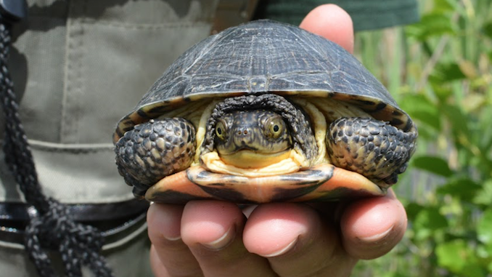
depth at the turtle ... 0.233m.
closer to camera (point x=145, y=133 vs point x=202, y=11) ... Point x=145, y=133.
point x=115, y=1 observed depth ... 0.294m.
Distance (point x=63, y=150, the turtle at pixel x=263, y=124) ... 0.099m.
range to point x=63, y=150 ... 0.298m.
